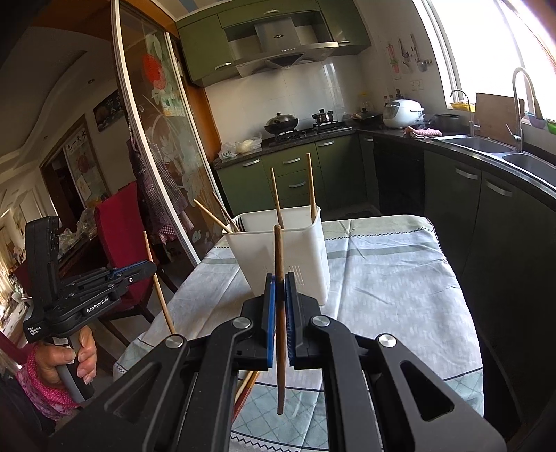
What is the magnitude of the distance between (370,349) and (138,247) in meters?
1.323

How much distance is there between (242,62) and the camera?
1.353 meters

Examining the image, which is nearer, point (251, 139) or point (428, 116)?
point (428, 116)

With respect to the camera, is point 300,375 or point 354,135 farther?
point 354,135

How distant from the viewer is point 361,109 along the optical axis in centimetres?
179.4

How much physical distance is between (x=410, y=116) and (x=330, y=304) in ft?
4.848

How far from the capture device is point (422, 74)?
3.380 ft

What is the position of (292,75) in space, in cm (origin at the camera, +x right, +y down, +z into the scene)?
(16.9, -161.1, 181.4)

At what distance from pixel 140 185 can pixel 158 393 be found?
1.405 meters

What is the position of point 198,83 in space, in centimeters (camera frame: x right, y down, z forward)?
(-74.4, -139.7, 160.5)

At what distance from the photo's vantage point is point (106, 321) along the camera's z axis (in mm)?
980

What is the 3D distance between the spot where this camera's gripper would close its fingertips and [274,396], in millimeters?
206

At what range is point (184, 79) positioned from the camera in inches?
56.46

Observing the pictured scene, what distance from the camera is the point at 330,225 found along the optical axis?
0.552 metres

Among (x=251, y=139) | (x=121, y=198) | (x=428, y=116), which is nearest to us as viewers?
(x=121, y=198)

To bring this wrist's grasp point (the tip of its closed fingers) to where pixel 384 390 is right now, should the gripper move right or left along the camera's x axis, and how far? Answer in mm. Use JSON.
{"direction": "right", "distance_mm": 31}

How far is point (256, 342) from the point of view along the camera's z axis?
0.068 metres

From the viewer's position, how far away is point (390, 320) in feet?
0.884

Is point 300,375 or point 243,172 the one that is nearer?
point 300,375

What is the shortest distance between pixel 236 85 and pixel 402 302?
7.668 feet

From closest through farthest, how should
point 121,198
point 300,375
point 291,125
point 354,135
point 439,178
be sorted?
point 300,375
point 439,178
point 121,198
point 354,135
point 291,125

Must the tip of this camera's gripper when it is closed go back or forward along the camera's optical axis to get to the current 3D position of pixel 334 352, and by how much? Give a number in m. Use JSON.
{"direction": "back", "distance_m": 0.072}

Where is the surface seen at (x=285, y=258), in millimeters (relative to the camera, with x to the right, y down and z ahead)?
(13, 41, 300)

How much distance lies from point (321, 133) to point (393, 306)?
168.8cm

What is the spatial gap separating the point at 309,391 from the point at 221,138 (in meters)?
2.322

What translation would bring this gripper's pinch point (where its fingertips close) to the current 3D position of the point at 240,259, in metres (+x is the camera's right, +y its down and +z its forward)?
(-0.057, 0.011, 0.205)

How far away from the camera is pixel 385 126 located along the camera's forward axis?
1.371 m
